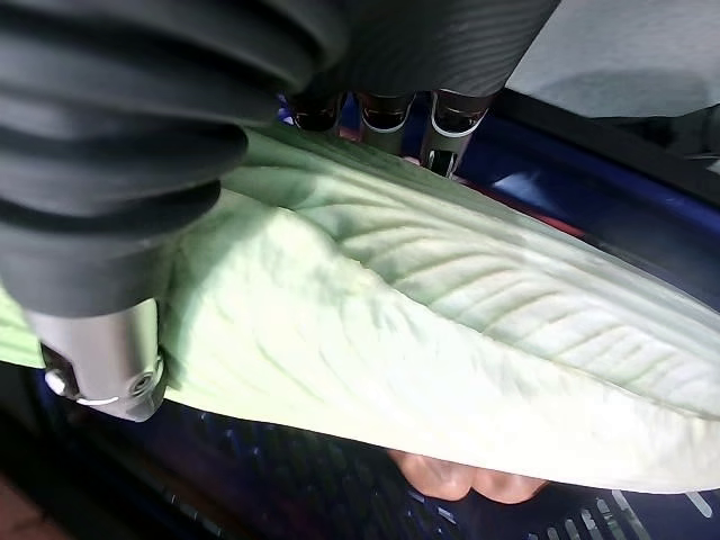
How far is the point at column 332, row 66 from where the picture was taken, in cm? No need to be exact. Return JSON. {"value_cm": 7}
Camera distance of the point at column 326, row 329, in cm? No need to be exact. Return JSON. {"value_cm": 8}
distance camera the point at column 208, row 126
Report lengths in cm. No need to be exact. Return JSON. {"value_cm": 5}
How far away does the point at column 470, row 29 sit from the point where this was shot, in cm? No need to be exact. Return JSON. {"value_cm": 7}
What distance separates the point at column 126, row 325 from the camera, in cm? No need to be exact. Return JSON. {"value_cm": 7}
Tell me the distance from the viewpoint to the point at column 686, row 429. Report lengths in cm. No need to be exact. Return JSON. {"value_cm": 10}
Find the depth of the point at column 354, row 293. Report lengths in cm. No need to be exact. Return JSON. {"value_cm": 8}
